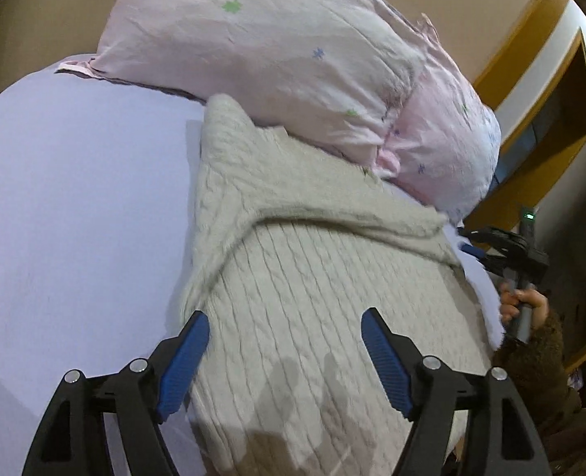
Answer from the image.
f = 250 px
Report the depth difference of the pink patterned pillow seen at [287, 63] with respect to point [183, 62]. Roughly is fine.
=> Around 4 centimetres.
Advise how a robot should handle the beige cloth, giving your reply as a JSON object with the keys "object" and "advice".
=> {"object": "beige cloth", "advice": "Pinch it gently by an edge or corner, lift it slowly, and smooth out the creases as you lay it down."}
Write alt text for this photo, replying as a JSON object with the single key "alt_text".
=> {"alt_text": "A partly folded beige cloth on a bed with a pale sheet, with black gripper fingers in the foreground and another gripper at the right."}
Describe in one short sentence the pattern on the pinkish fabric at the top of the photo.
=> It has rows of small, pale marks scattered over a pinkish background.
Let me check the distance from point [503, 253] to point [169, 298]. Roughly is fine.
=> Around 45 centimetres.
